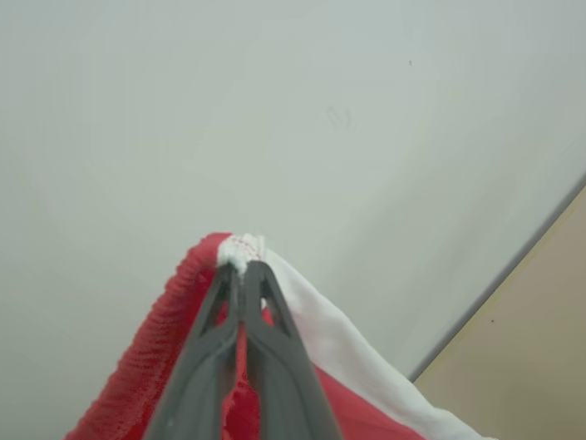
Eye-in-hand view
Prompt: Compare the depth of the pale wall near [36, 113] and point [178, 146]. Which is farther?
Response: Point [178, 146], it's more distant.

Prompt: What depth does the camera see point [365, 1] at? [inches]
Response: It's roughly 19.1 in from the lens.

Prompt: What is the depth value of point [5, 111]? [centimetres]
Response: Close to 31.7 cm.

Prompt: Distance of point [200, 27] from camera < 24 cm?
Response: no

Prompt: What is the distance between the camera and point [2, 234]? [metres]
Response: Roughly 0.357 m from the viewpoint.

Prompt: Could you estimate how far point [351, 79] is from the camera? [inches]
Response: Its depth is about 20.9 in.

